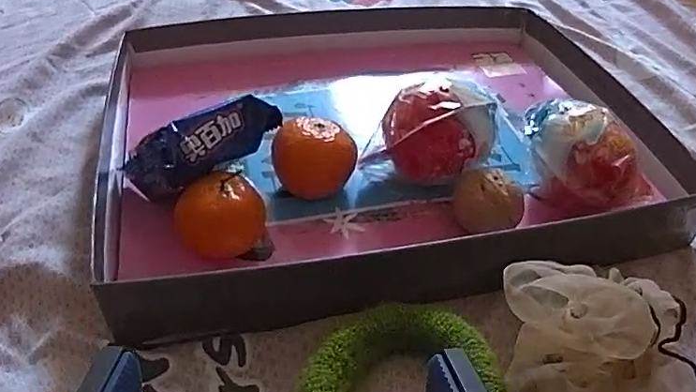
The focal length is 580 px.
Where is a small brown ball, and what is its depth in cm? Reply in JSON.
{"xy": [487, 202], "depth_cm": 24.4}
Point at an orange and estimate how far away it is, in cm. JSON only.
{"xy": [316, 155], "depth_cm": 26.6}
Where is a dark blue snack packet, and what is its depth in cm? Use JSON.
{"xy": [175, 155], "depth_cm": 23.7}
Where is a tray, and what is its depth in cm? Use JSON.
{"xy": [321, 274], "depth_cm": 21.3}
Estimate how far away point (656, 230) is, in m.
0.243
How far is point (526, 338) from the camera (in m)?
0.170
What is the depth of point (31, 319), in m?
0.230
